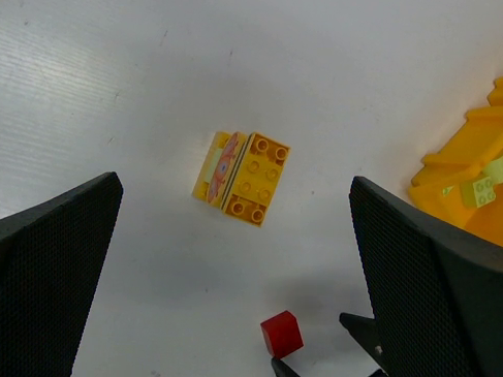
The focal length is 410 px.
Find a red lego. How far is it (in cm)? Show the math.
Location: (282, 334)
Endpoints: (273, 317), (291, 353)
Apparent size = sqrt((291 - 273)**2 + (353 - 317)**2) = 40 px
Actual size ~ 3.7 cm
Distance from the camera = focal length * actual size / apparent size = 410 * 3.7 / 40 = 37.9 cm
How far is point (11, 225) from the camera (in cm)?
9.4
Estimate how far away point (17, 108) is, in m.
0.323
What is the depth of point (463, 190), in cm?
49.4
